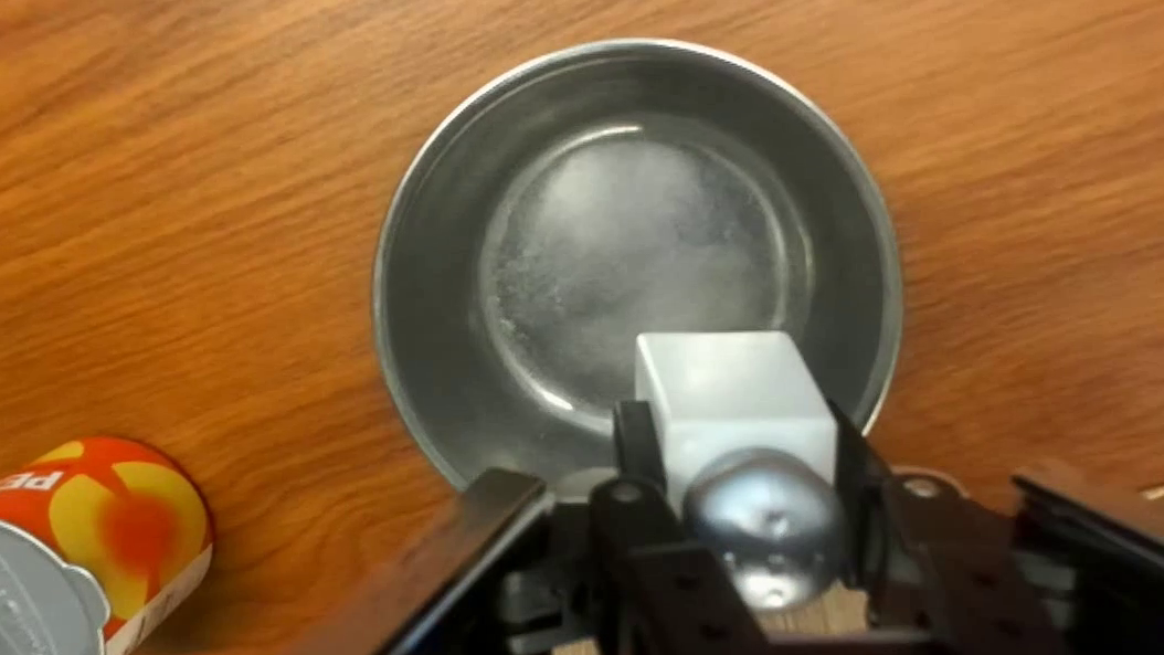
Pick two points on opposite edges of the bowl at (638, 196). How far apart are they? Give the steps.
Real size ~ 12.5 cm
Edge pixels: (373, 296), (886, 210)
Apparent size = sqrt((886 - 373)**2 + (296 - 210)**2) = 520 px
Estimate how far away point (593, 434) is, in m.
0.239
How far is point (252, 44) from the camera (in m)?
0.223
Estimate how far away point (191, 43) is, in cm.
22.5
